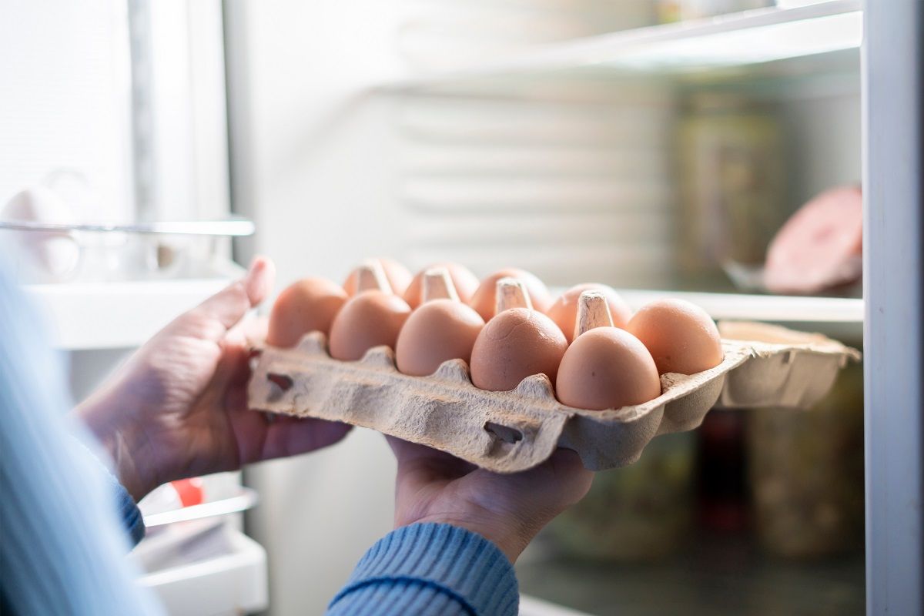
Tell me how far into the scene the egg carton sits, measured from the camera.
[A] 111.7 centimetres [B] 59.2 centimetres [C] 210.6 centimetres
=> B
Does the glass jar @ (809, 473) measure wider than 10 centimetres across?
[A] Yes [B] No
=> B
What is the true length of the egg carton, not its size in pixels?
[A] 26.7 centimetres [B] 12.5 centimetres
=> A
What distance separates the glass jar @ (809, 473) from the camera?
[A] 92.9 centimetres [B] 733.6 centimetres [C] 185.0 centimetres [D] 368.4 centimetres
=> A
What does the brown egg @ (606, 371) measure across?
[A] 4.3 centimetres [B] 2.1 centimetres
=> A
